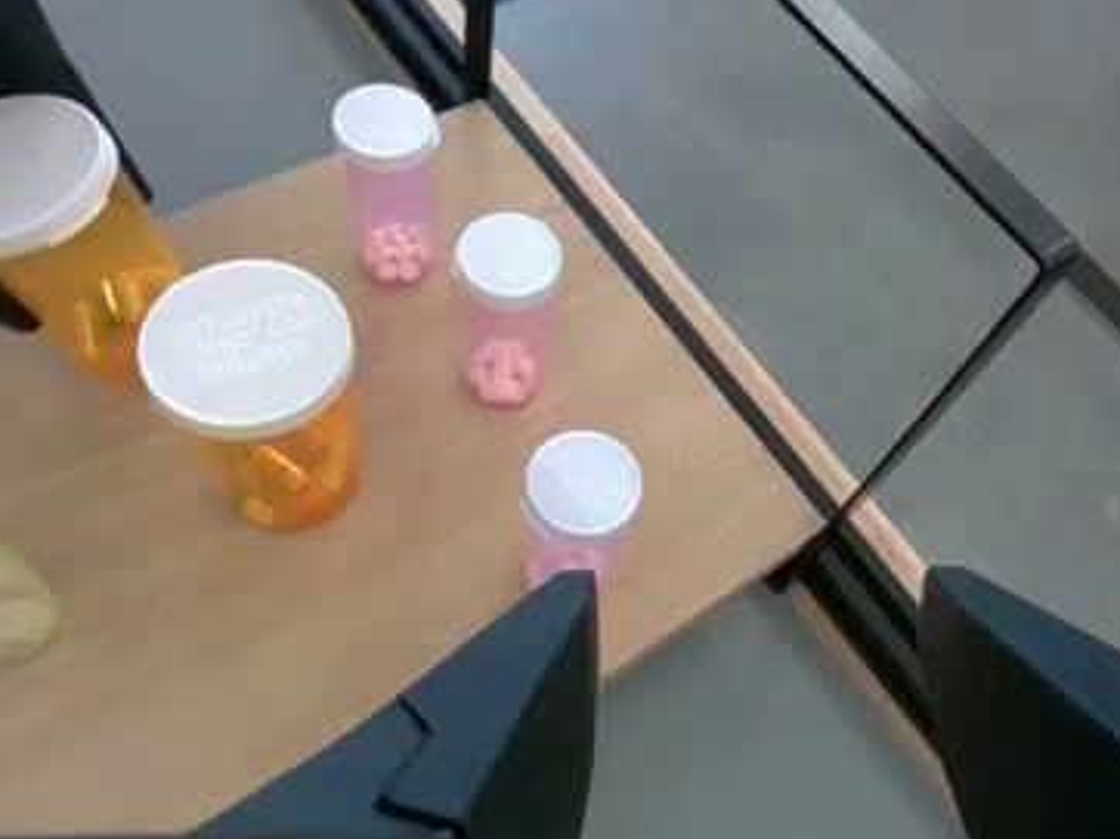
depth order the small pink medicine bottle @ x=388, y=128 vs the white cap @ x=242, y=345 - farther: small pink medicine bottle
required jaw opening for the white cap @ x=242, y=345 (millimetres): 45
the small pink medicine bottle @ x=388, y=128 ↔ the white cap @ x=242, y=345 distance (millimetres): 77
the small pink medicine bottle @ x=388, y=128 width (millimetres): 23
